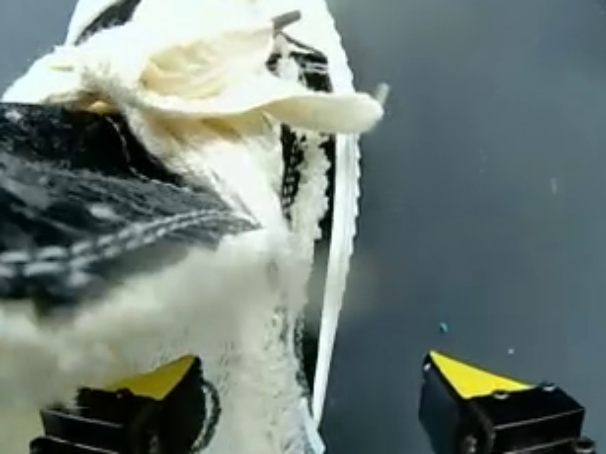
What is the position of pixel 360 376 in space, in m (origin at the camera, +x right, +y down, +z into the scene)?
(0.021, 0.056, 0.149)

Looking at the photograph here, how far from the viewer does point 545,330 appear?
0.483 feet

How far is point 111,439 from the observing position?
68 millimetres

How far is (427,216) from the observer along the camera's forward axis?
14.8 centimetres

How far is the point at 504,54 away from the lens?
0.15 m

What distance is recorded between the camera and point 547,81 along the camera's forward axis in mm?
147

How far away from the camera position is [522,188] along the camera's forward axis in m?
0.15

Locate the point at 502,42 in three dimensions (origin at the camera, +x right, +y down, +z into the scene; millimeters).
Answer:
(82, -76, 147)

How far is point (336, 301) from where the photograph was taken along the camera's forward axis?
148 mm

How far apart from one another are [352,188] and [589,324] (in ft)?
0.40

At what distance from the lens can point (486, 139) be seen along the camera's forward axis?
0.15m

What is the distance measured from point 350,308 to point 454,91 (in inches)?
3.60

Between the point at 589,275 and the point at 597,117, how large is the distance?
0.07 metres

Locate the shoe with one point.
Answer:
(218,99)

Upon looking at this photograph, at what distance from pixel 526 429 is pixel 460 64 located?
0.438 ft
